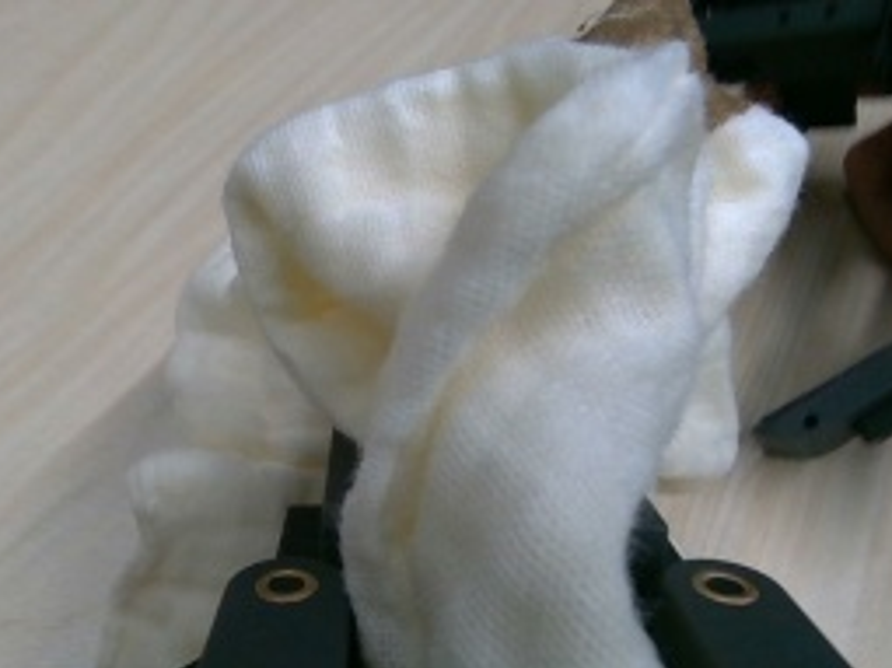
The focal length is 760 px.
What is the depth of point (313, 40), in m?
0.26
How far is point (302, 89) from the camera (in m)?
0.24
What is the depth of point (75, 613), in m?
0.14
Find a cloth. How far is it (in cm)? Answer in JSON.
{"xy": [501, 222], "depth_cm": 7.0}
